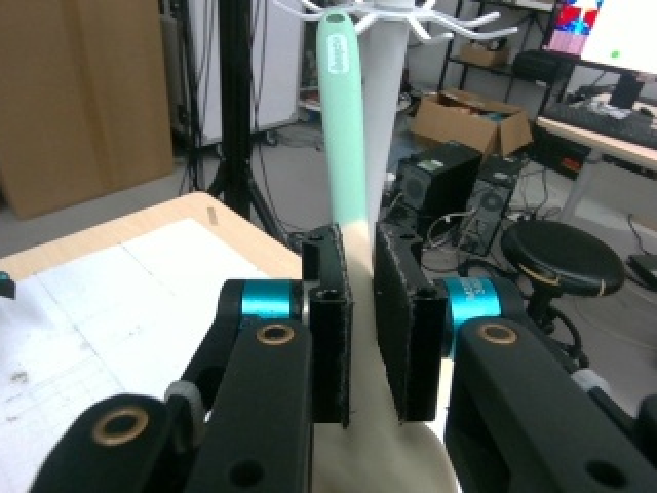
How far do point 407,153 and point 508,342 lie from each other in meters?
2.928

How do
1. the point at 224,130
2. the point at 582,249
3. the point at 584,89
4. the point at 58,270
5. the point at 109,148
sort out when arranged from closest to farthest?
the point at 58,270 < the point at 582,249 < the point at 224,130 < the point at 109,148 < the point at 584,89

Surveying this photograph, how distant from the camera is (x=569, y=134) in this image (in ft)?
4.741

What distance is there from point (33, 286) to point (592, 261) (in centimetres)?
119.9

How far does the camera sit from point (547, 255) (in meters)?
1.145

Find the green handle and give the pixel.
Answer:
[345,132]

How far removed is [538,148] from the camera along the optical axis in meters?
2.927

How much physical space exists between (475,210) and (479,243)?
151 millimetres

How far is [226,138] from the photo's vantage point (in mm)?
1520

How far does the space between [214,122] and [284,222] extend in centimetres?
69.4

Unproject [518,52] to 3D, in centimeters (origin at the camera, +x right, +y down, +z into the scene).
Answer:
(128.0, -131.1, 304.6)

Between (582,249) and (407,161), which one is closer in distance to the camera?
(582,249)

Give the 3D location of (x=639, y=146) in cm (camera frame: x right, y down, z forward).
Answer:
(94.7, -30.4, 138.7)

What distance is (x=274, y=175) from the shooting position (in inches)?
96.68

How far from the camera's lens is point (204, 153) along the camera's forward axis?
2.463m

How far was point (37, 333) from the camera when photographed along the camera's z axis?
546 millimetres

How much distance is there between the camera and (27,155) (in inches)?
67.81

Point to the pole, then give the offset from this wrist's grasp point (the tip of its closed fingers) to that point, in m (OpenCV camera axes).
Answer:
[387, 101], offset (0.028, -0.087, 0.137)

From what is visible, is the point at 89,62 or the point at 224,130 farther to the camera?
the point at 89,62
